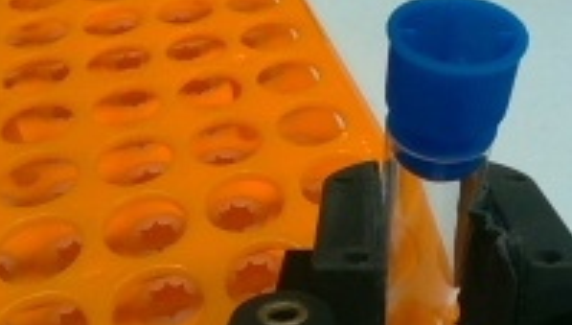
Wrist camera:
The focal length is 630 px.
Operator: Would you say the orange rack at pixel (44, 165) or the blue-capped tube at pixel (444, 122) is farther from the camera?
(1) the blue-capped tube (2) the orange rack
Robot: 2
